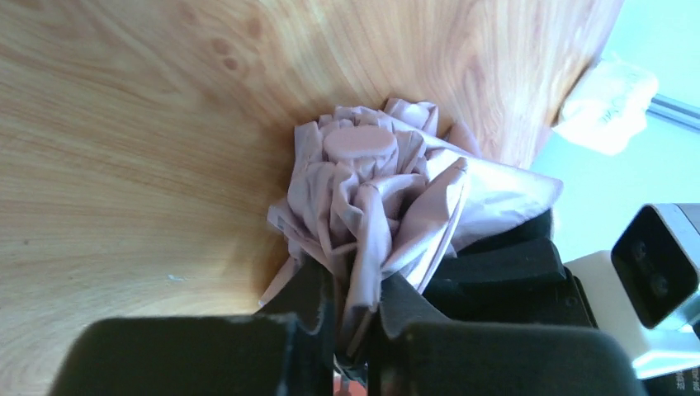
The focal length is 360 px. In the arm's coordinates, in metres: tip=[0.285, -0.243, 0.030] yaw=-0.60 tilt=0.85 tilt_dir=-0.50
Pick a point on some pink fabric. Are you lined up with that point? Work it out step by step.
Pink fabric: at (397, 194)
Going straight down, the gripper lands at: (306, 208)
Error right in the image ≈ 0.012 m
Error up in the image ≈ 0.027 m
Image right, in the arm's axes = (cos(yaw), sin(yaw)) = (cos(-0.60), sin(-0.60)) = (0.825, -0.565)
Image up, in the arm's axes = (-sin(yaw), cos(yaw)) = (0.565, 0.825)
Move = error right × image right + error up × image up = 0.012 × (0.825, -0.565) + 0.027 × (0.565, 0.825) = (0.025, 0.015) m
New position = tip + move = (0.285, -0.243) + (0.025, 0.015) = (0.310, -0.228) m
Length of the move = √(0.025² + 0.015²) = 0.029 m
Lined up (within 0.02 m)? 0.029 ≥ 0.02, so no
